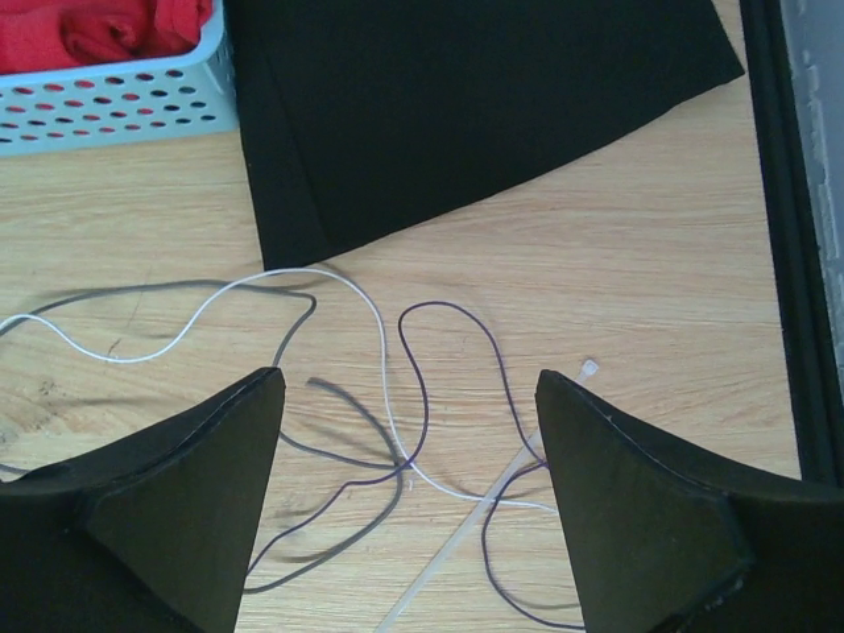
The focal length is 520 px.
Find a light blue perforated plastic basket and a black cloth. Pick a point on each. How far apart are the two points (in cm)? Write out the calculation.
Light blue perforated plastic basket: at (168, 98), depth ~ 27.6 cm
Black cloth: at (391, 112), depth ~ 30.8 cm
Offset in the image plane ~ 11.8 cm
Depth offset = 30.8 - 27.6 = 3.2 cm
Straight-line distance = sqrt(offset in the image plane**2 + depth offset**2) = sqrt(11.8**2 + 3.2**2) = 12.2 cm
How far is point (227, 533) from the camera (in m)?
0.108
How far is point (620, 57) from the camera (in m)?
0.323
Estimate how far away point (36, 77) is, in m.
0.243
